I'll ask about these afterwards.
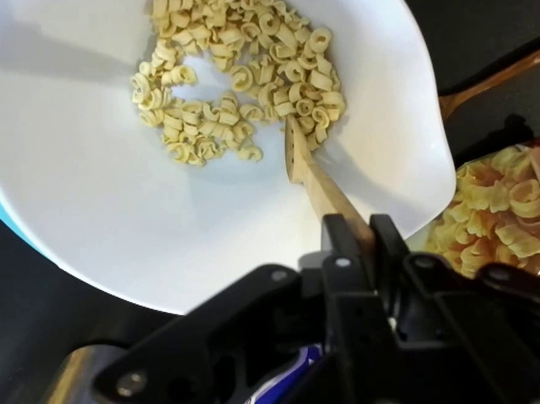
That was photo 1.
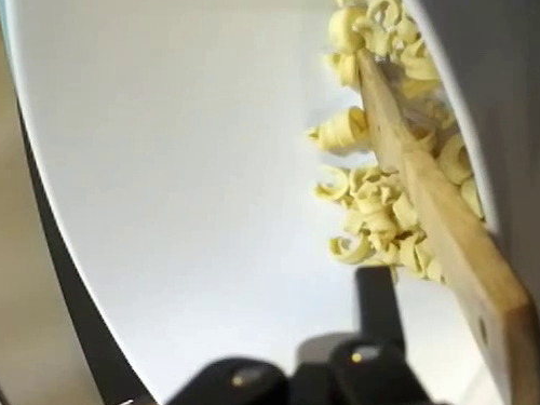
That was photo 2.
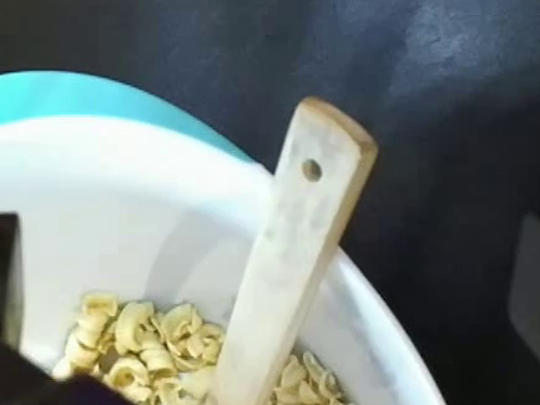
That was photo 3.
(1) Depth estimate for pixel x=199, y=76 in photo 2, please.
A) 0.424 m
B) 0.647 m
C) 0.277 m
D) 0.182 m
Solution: A
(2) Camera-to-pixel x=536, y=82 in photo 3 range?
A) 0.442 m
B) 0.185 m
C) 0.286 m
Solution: A
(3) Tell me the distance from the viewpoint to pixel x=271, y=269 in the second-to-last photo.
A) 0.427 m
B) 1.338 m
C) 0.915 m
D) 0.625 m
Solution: A
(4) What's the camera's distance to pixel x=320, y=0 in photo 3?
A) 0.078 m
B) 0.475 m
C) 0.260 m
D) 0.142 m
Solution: B
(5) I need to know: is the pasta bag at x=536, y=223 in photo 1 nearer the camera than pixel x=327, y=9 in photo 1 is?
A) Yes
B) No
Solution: B
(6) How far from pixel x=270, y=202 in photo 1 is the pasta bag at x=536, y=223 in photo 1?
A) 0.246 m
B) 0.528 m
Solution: A
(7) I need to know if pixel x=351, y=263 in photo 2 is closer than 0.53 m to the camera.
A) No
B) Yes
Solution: B
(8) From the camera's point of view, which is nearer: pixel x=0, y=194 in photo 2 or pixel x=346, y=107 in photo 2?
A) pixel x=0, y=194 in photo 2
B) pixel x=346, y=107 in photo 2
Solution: B
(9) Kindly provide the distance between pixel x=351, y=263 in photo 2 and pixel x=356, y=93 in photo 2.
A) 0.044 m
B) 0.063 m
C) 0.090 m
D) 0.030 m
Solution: C
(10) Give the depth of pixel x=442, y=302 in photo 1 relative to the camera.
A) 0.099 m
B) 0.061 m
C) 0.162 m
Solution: A
